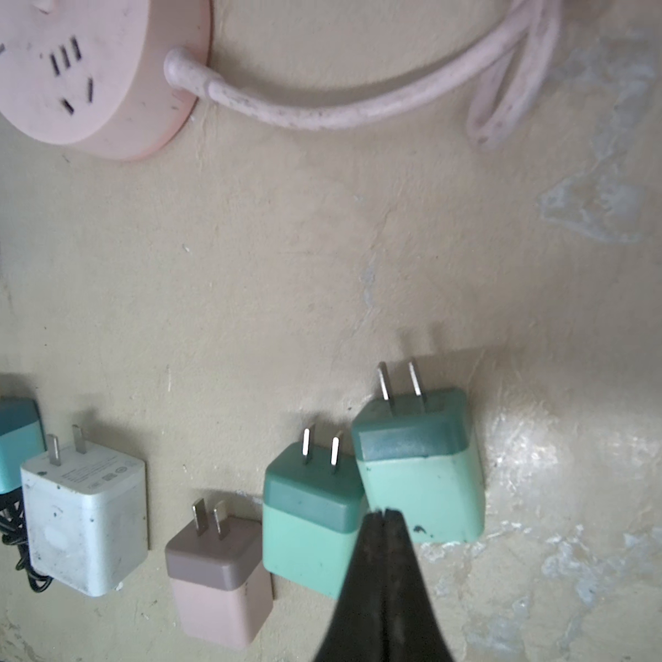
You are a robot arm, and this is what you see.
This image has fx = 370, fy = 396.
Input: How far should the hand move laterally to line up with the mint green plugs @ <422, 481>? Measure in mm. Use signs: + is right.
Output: +13
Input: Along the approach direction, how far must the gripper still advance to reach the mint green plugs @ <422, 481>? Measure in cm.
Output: 2.7
